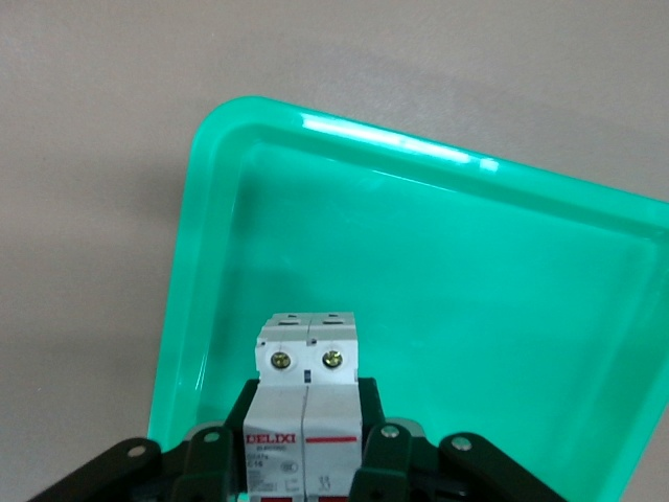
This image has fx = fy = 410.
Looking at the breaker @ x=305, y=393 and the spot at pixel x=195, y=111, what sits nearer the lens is the breaker @ x=305, y=393.
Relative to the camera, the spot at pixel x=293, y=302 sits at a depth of 0.272 m.
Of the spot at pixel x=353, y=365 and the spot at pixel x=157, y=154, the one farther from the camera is the spot at pixel x=157, y=154.
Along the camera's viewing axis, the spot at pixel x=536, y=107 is 0.246 m out.
